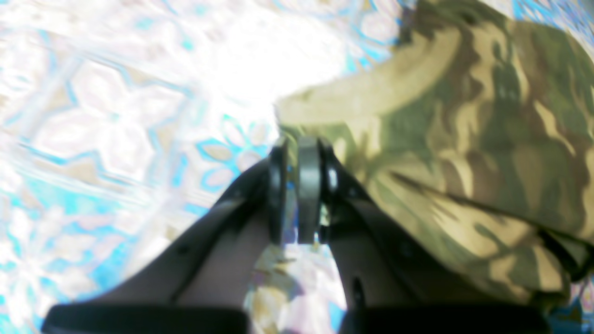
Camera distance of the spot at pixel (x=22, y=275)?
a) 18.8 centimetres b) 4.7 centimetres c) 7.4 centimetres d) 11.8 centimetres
d)
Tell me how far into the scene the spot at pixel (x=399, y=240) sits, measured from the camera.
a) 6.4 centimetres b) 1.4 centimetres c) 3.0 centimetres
a)
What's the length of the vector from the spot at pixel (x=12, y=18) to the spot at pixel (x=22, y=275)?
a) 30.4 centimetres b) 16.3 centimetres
b)
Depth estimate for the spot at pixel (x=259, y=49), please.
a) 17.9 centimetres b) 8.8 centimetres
a)
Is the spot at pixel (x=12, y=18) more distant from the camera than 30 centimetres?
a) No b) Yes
a)
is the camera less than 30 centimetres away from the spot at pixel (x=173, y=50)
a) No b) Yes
b)
